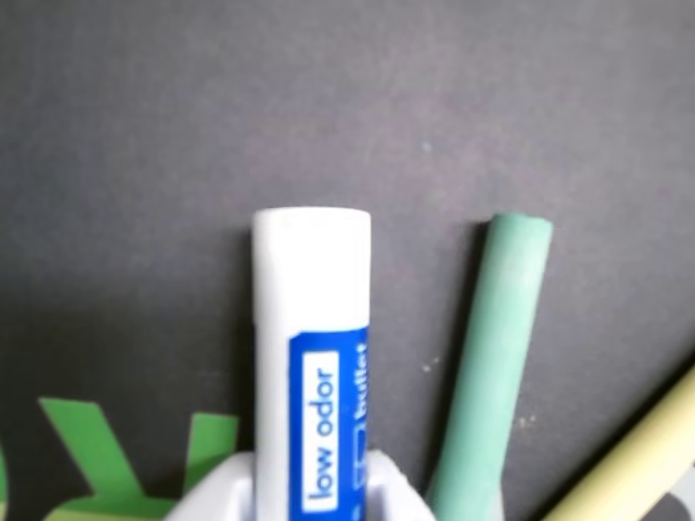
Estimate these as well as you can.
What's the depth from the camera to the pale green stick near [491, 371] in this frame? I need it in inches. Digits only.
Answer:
3.0
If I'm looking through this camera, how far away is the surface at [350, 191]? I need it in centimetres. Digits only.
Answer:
8.2
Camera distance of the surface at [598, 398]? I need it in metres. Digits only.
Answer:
0.088
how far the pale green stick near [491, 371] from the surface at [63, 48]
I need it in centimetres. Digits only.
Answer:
9.1
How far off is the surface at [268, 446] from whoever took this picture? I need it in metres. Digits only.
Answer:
0.065
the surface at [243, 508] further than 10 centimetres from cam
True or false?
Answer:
false
